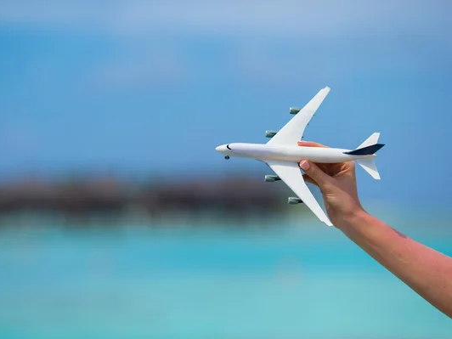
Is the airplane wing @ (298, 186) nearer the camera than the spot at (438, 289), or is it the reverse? The spot at (438, 289).
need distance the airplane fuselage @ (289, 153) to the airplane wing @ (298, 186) About 5.4 cm.
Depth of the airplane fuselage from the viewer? About 109.1 cm.
